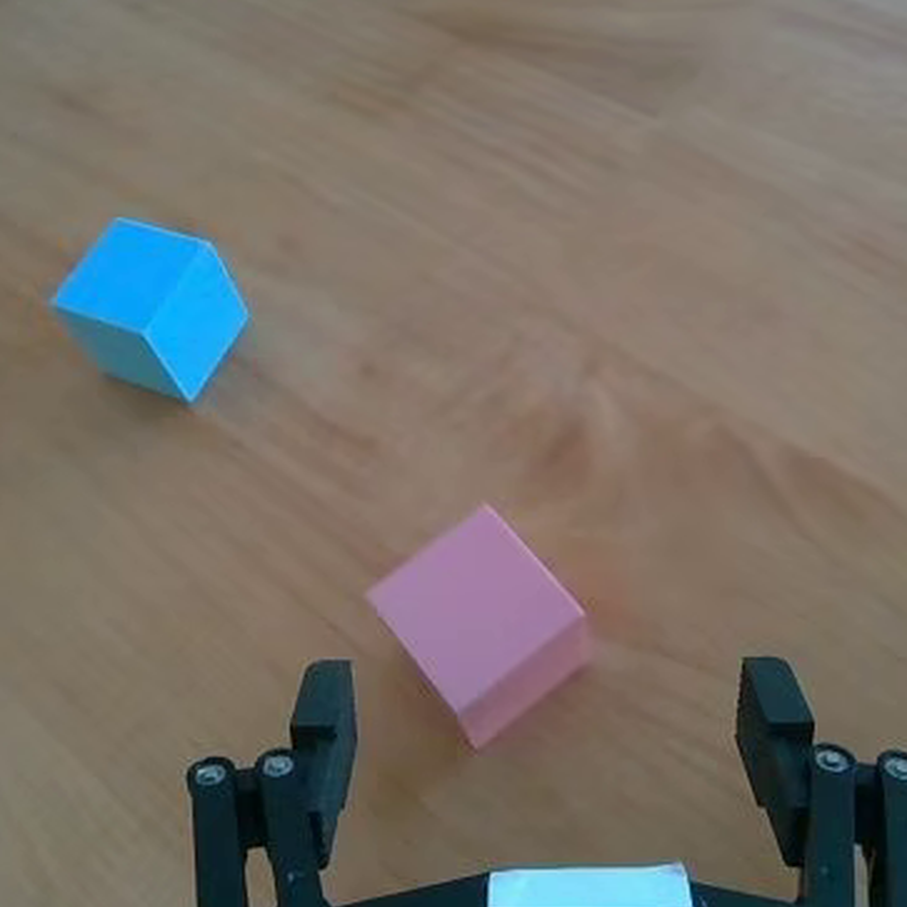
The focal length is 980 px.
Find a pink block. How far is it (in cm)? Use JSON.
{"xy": [493, 630], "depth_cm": 18.3}
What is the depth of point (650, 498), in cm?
22.6
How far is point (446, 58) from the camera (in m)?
0.315
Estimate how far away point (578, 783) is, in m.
0.196
